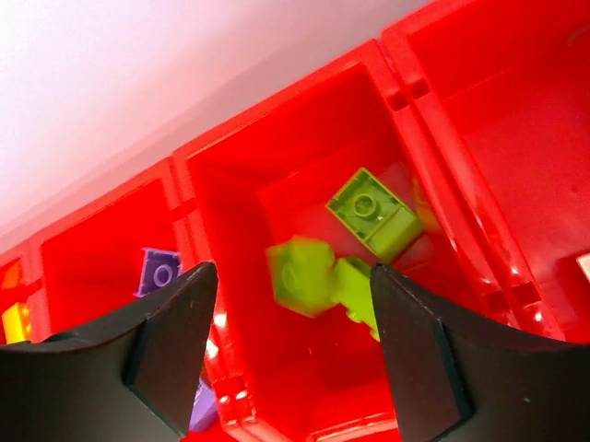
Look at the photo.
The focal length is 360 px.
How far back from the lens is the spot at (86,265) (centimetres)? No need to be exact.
25 centimetres

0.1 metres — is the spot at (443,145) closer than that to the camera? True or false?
False

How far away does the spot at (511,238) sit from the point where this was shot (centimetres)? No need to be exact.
13 centimetres

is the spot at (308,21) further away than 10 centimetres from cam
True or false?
True

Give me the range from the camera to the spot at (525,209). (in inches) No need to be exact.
8 inches

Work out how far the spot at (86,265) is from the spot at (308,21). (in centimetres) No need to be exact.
21 centimetres

